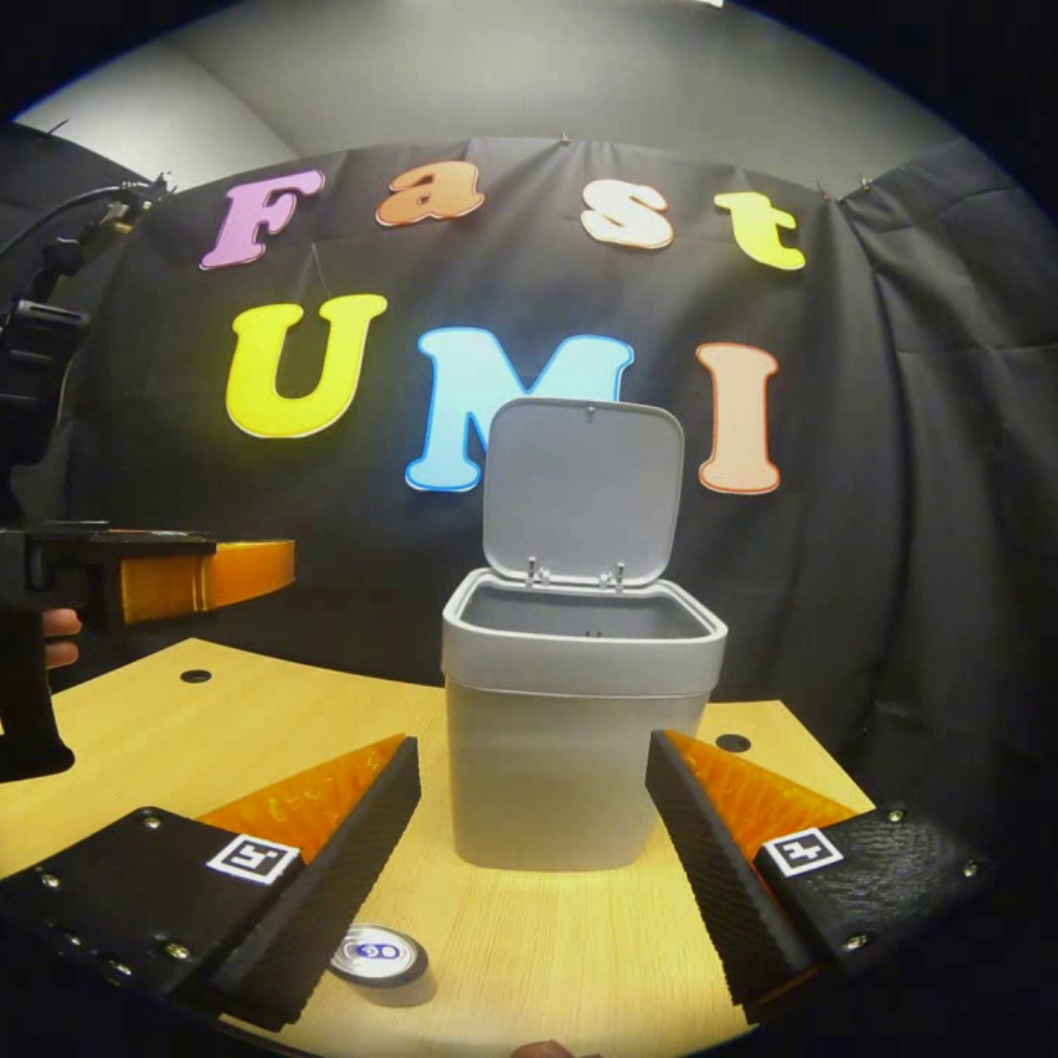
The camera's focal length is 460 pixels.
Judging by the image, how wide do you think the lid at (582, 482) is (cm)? ~19.6 cm
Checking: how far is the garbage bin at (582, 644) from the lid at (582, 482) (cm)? ~22.1 cm
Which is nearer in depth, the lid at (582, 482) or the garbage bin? The garbage bin
